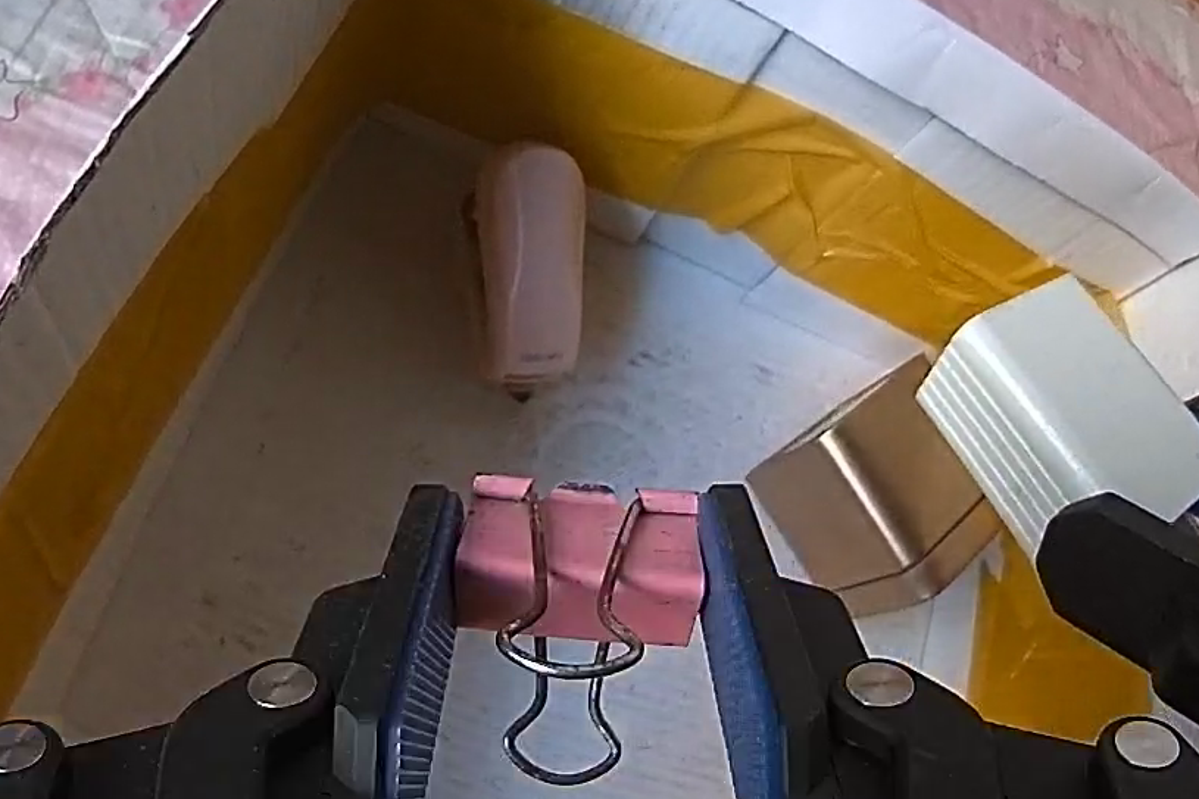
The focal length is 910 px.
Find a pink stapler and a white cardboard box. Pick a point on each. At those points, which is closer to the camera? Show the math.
Pink stapler: at (530, 278), depth ≈ 22.1 cm
White cardboard box: at (817, 52), depth ≈ 19.2 cm
Comparison: 19.2 < 22.1
Closer: white cardboard box
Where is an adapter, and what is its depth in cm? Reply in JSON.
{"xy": [1068, 418], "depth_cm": 12.5}
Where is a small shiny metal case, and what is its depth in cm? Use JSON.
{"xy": [856, 514], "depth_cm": 21.2}
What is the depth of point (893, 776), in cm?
6.6
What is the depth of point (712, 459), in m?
0.249
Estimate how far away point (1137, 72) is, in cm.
43.1
